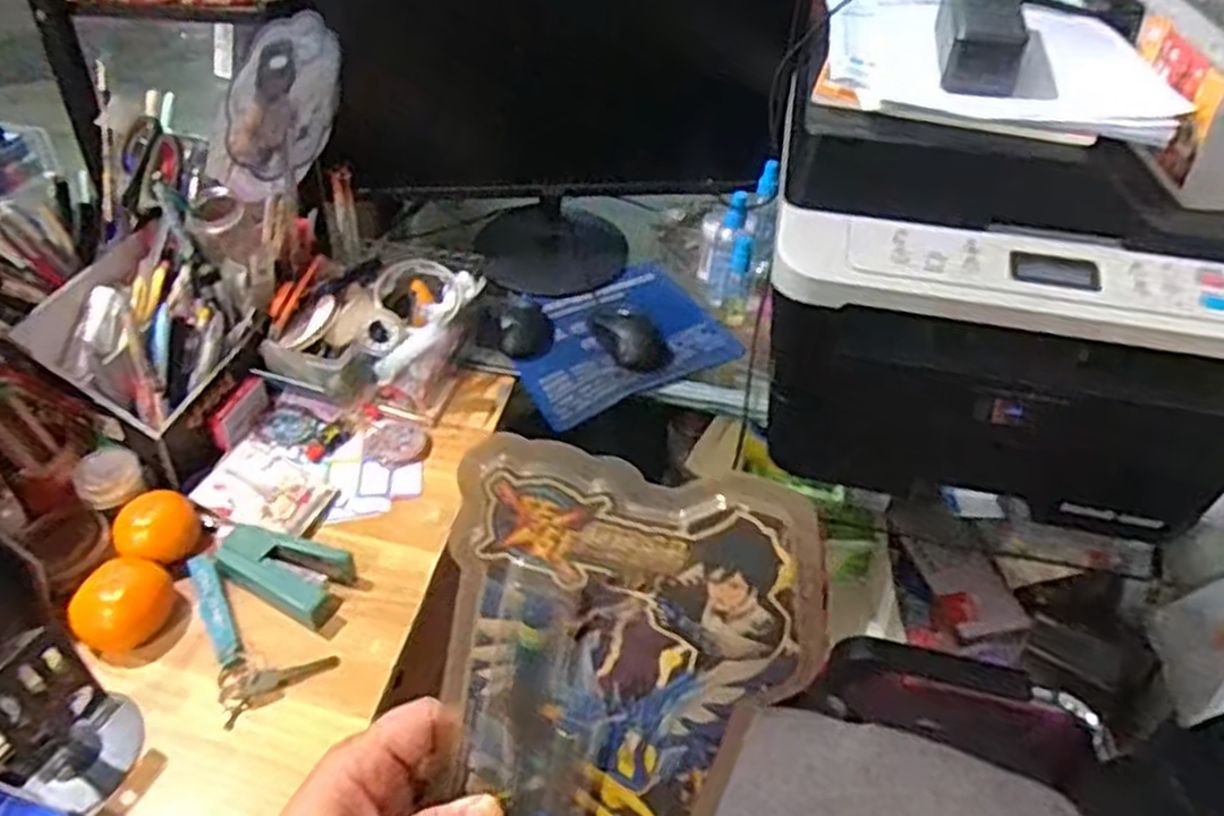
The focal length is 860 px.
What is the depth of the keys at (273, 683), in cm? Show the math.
Endpoints: (224, 722), (338, 656)
True span ≈ 9.9 cm
Span in pixels = √((338 − 224)² + (722 − 656)²) = 132 px
Depth = focal length × true span ÷ span in pixels = 860 × 9.9 ÷ 132 = 64.5 cm
